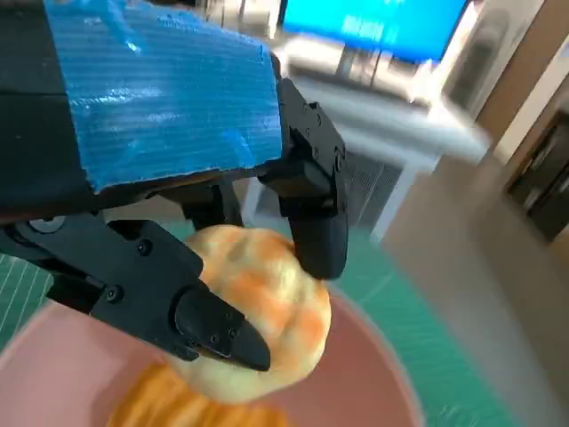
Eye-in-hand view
point [382, 274] z-depth = 44.1 cm
larger camera distance point [372, 393] or point [395, 76] = Point [395, 76]
point [372, 393] to point [388, 183] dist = 108.7 cm
camera depth of point [388, 183] = 122.0 cm
farther of point [452, 350] and point [314, 385] = Point [452, 350]
point [296, 23] distance from viewpoint = 99.0 cm
